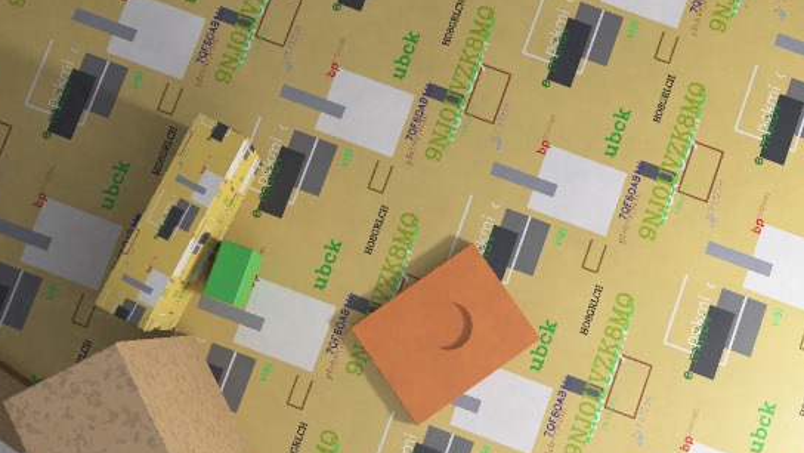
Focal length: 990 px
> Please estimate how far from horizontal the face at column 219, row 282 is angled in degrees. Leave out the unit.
0
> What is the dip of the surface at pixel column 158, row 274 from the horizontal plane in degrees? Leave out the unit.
0
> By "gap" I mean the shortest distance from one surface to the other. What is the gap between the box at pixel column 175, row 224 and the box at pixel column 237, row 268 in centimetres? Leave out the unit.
1
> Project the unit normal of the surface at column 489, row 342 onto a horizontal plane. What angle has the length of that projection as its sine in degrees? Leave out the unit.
0
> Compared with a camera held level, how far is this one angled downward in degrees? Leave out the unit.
84
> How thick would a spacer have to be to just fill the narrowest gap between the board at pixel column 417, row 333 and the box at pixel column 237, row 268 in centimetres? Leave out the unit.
8
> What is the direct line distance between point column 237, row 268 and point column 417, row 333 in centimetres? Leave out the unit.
15
